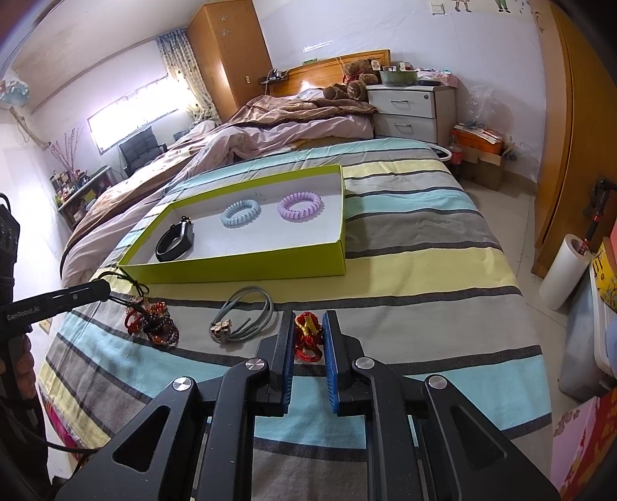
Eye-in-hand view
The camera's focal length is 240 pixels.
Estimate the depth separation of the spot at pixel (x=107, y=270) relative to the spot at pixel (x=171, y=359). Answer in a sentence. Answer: From the viewpoint, the spot at pixel (x=107, y=270) is farther than the spot at pixel (x=171, y=359) by approximately 133 mm.
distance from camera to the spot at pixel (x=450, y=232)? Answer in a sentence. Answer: The camera sees the spot at pixel (x=450, y=232) at a depth of 187 mm.
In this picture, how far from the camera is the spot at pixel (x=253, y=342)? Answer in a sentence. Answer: The camera sees the spot at pixel (x=253, y=342) at a depth of 157 mm.
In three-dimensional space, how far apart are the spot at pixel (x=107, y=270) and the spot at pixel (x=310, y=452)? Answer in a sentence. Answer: Measured in 3D, the distance from the spot at pixel (x=107, y=270) to the spot at pixel (x=310, y=452) is 393 mm.
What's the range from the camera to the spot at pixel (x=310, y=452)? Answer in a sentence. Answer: The depth of the spot at pixel (x=310, y=452) is 95 mm.
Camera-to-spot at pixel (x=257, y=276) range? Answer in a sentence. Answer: From where the picture was taken, the spot at pixel (x=257, y=276) is about 197 mm away.
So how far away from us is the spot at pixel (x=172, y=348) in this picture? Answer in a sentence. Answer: Along the camera's viewing axis, the spot at pixel (x=172, y=348) is 166 mm out.
